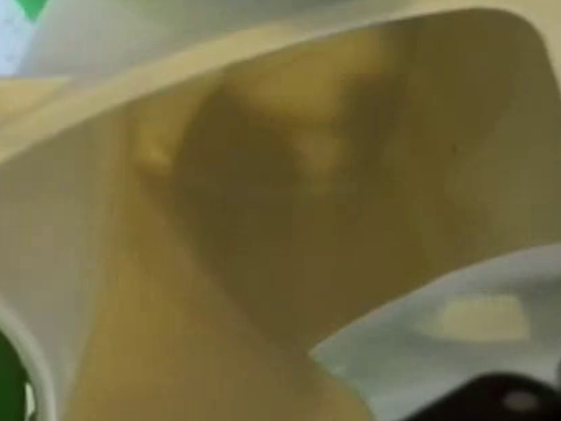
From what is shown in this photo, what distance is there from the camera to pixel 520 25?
281 mm

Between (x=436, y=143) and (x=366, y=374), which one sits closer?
(x=366, y=374)

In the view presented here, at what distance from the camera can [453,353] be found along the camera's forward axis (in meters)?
0.172

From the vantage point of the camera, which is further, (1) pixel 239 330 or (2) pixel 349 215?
(2) pixel 349 215

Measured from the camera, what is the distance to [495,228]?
40.7 cm

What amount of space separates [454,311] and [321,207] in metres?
0.370

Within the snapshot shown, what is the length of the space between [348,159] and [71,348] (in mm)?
236

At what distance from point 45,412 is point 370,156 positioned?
256 mm

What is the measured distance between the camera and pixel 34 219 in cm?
31.1

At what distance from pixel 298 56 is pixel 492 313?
336mm

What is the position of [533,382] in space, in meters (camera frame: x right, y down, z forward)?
(0.031, 0.021, 0.119)

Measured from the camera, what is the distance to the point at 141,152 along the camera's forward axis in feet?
1.683

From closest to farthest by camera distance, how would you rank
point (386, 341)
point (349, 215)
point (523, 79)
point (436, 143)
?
point (386, 341), point (523, 79), point (436, 143), point (349, 215)

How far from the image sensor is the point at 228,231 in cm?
52.3

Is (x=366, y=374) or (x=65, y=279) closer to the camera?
(x=366, y=374)

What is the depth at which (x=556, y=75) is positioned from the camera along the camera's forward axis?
10.95 inches

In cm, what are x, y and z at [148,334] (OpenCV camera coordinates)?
(-5.6, 5.5, 46.0)

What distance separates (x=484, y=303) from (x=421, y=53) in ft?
1.030

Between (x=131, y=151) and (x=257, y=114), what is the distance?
0.207ft

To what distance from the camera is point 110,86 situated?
0.252 metres

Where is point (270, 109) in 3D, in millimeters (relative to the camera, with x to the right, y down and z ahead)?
(-4, -51, 511)

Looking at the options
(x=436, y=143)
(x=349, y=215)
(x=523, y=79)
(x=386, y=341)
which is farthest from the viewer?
(x=349, y=215)

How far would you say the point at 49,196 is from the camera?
0.324 meters
